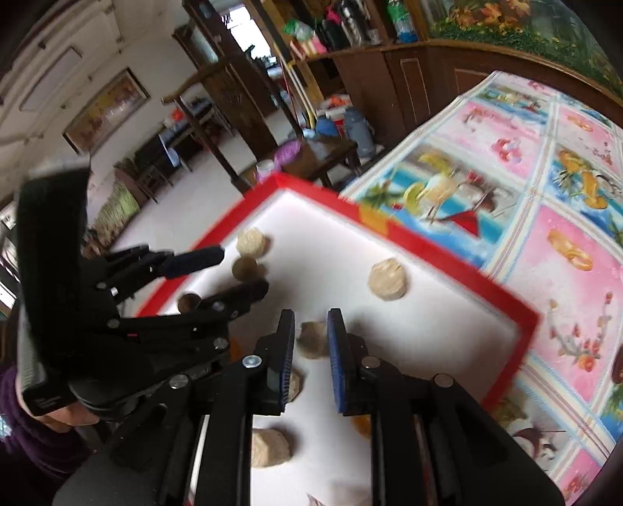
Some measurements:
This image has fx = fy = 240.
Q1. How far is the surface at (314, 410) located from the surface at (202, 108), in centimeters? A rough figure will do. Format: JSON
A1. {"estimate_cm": 380}

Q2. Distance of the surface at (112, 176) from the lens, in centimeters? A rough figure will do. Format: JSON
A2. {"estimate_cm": 315}

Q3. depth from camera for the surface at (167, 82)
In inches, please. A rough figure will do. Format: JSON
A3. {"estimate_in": 125}

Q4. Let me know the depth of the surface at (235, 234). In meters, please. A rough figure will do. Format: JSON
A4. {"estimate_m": 0.25}

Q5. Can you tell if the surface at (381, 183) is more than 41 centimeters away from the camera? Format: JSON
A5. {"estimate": false}

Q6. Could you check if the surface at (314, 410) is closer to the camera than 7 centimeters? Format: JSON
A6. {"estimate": false}

